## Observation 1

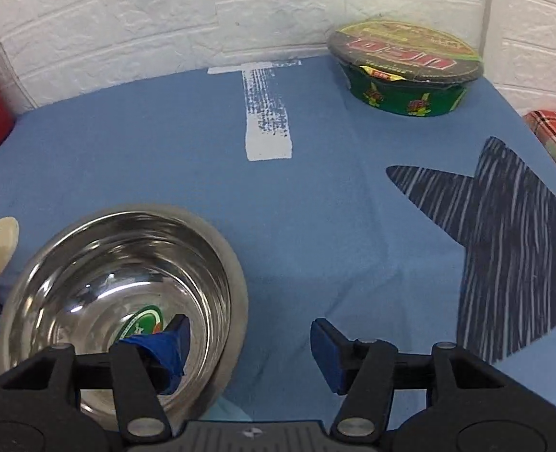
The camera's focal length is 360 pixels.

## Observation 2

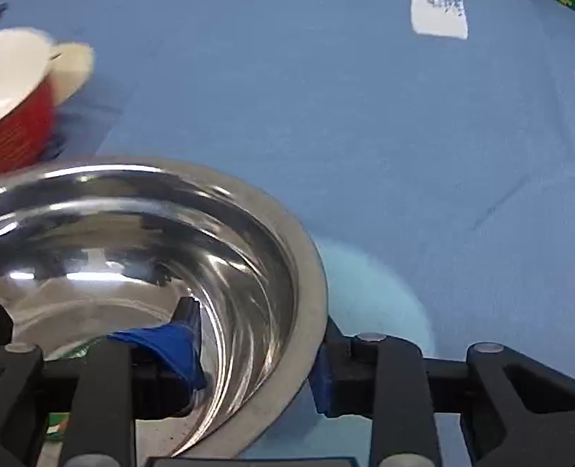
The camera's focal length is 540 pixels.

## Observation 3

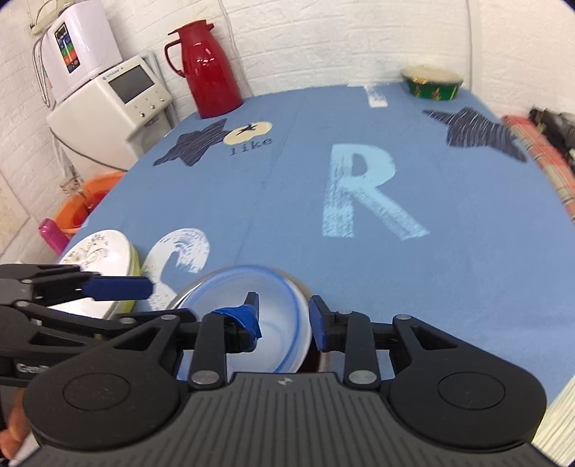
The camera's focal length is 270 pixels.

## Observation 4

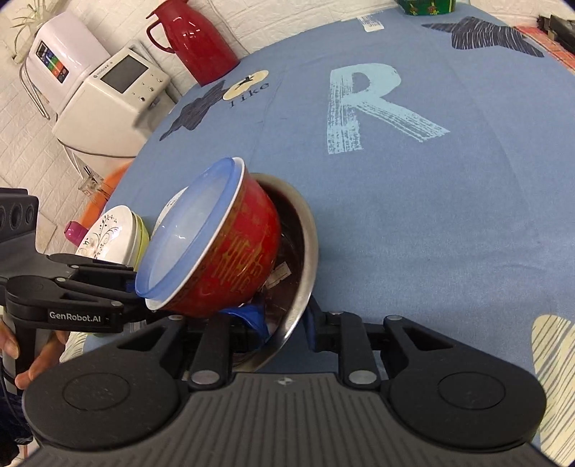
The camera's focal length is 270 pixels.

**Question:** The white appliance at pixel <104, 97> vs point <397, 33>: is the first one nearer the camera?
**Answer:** no

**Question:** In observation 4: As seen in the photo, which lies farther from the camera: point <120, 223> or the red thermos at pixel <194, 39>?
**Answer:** The red thermos at pixel <194, 39> is the farther one.

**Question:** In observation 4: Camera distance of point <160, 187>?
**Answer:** I'd estimate 38.0 centimetres.

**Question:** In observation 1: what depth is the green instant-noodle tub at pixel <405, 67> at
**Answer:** I'd estimate 27.8 centimetres.

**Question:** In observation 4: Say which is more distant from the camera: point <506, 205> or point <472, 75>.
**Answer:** I think point <472, 75>.

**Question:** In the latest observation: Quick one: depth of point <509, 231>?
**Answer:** I'd say 12.6 centimetres.

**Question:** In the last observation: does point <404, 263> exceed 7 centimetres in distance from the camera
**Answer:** yes

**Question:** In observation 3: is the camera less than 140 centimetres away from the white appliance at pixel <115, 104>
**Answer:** yes

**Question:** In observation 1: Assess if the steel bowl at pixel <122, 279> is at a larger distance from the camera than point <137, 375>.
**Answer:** yes

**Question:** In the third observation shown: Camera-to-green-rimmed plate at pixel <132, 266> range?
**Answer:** 27.6 centimetres, roughly.

